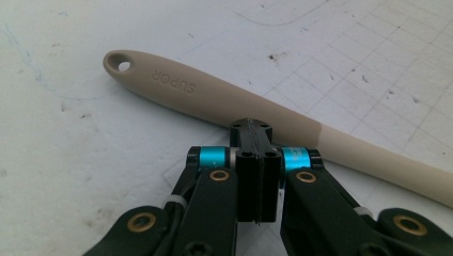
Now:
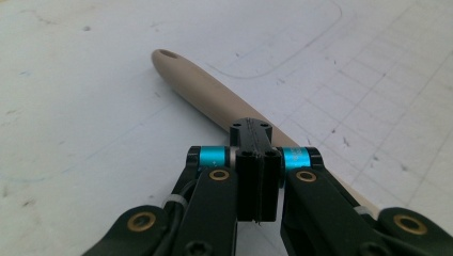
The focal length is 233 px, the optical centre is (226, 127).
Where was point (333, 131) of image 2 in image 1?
[353, 70]
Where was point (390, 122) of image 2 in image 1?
[403, 65]
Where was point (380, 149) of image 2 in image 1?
[395, 85]
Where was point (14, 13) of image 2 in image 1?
out of view
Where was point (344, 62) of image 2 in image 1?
[362, 16]
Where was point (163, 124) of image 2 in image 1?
[199, 59]
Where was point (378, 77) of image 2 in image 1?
[393, 29]
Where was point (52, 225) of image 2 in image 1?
[109, 133]
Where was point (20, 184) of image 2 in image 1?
[75, 101]
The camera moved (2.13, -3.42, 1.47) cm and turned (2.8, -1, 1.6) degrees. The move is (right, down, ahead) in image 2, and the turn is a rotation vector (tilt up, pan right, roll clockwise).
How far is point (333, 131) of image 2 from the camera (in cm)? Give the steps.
Same point in image 1: (353, 70)
Lens distortion: small
With the camera's turn undone = (353, 70) rotated by (-2.8, 1, -1.6) degrees = (355, 78)
Disparity in y = 78 - 131 = -53 px
Pixels from centre = 78 - 127 = -49 px
Depth = (focal length * move down - pixels from centre * move ahead) / disparity = (233 * (-3.42) - (-49) * 1.47) / (-53) = (-796.86 - (-72.03)) / (-53) = -724.83 / (-53) = 13.7 cm
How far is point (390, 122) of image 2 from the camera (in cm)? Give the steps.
Same point in image 1: (403, 65)
Lens distortion: small
With the camera's turn undone = (403, 65) rotated by (-2.8, 1, -1.6) degrees = (406, 71)
Disparity in y = 71 - 122 = -51 px
Pixels from centre = 71 - 127 = -56 px
Depth = (focal length * move down - pixels from centre * move ahead) / disparity = (233 * (-3.42) - (-56) * 1.47) / (-51) = (-796.86 - (-82.32)) / (-51) = -714.54 / (-51) = 14.0 cm
